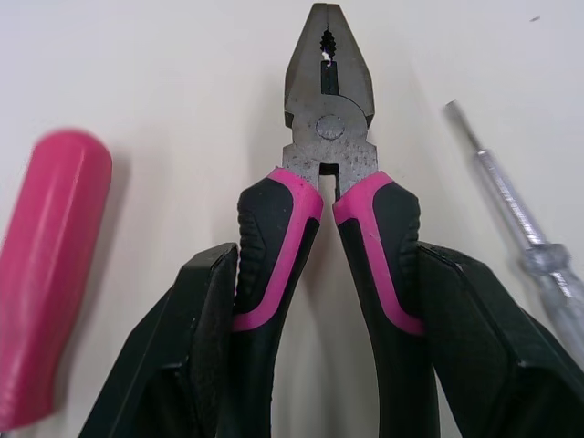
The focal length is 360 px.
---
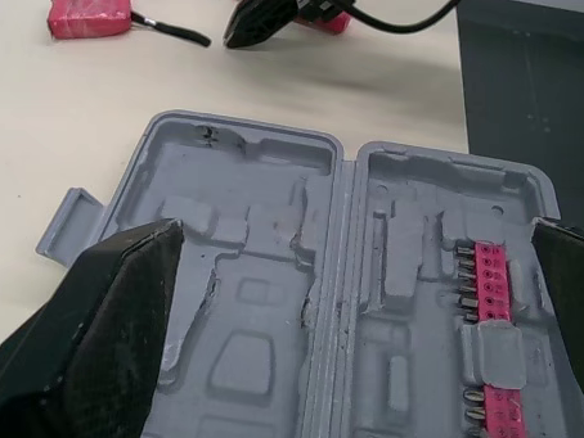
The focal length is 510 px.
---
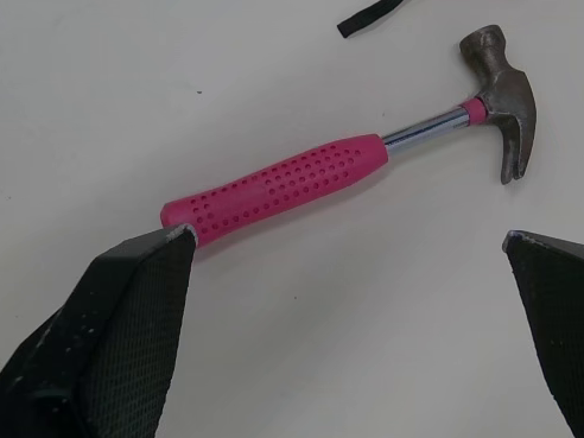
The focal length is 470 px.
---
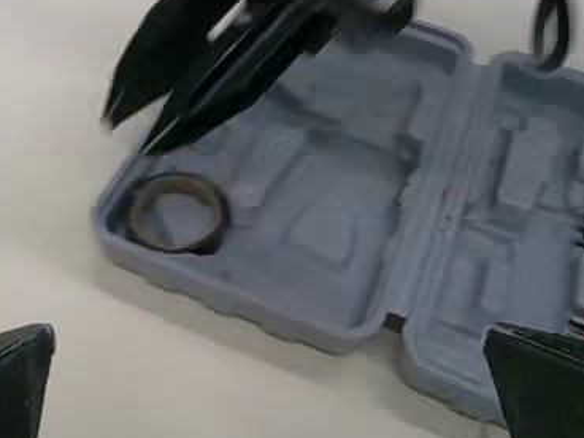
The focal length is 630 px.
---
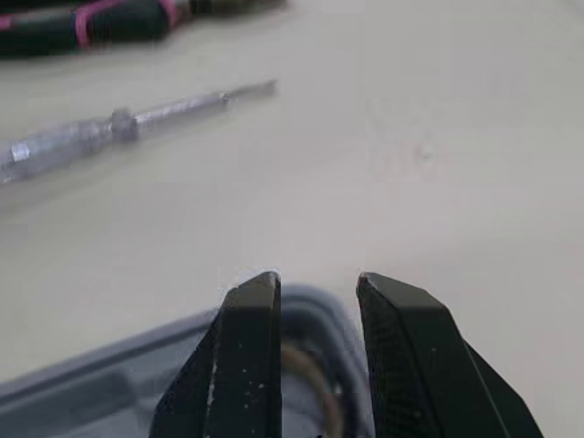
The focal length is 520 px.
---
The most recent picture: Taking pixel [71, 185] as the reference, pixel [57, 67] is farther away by 4.5 centimetres.
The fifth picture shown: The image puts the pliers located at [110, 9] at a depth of 21.6 centimetres.
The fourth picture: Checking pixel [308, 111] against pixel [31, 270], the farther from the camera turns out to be pixel [308, 111].
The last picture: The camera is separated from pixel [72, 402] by 12.4 centimetres.
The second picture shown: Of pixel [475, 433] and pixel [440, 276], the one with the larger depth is pixel [440, 276].
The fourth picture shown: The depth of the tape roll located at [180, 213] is 25.7 centimetres.
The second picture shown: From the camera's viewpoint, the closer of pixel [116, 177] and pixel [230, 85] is pixel [116, 177].
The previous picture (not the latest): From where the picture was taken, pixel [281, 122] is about 29.7 centimetres away.
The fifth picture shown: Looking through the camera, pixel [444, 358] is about 6.8 centimetres away.
